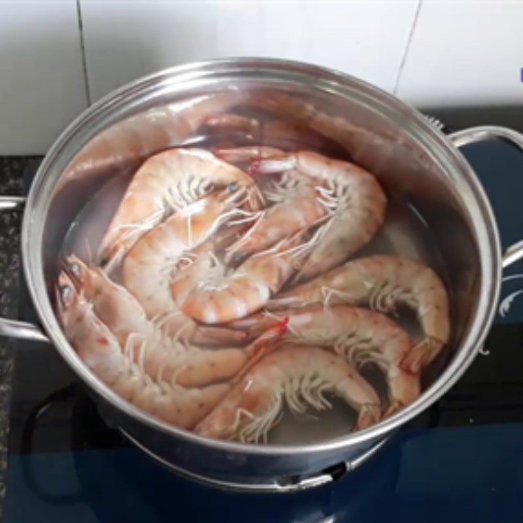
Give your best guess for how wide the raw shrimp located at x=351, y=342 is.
2.7 centimeters
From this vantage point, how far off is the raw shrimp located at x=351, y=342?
73.4 centimeters
